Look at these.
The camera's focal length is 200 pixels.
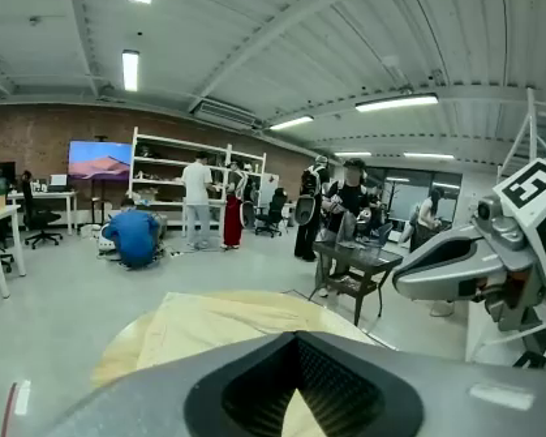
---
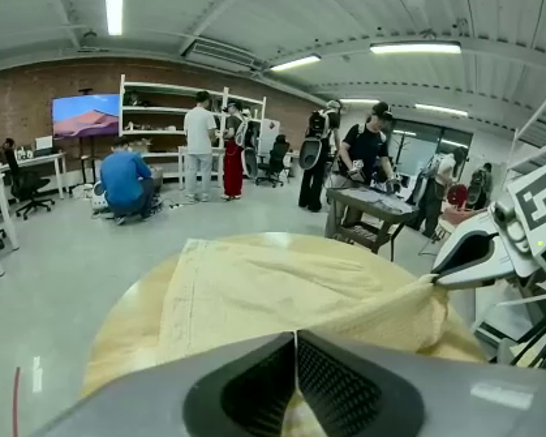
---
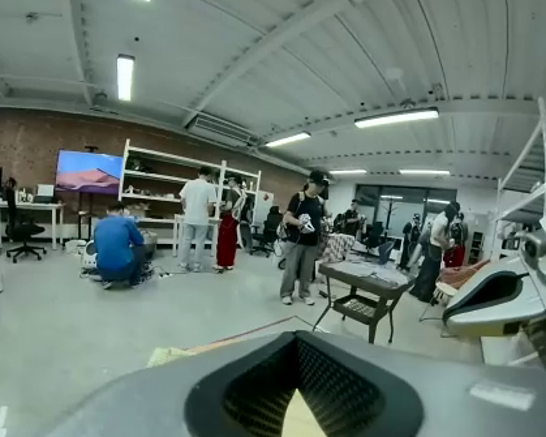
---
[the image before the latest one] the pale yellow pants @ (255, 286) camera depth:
0.31m
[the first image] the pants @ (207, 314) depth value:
0.46m
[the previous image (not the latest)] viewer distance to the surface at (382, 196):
1.60m
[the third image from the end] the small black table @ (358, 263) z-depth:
1.32m
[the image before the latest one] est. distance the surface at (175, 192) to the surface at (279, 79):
3.96m
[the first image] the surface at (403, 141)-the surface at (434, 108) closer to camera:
The surface at (434, 108)
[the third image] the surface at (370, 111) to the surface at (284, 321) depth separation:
1.08m
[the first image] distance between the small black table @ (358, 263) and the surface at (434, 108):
3.25m
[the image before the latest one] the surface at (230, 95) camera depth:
3.87m
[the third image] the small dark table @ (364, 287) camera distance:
1.18m
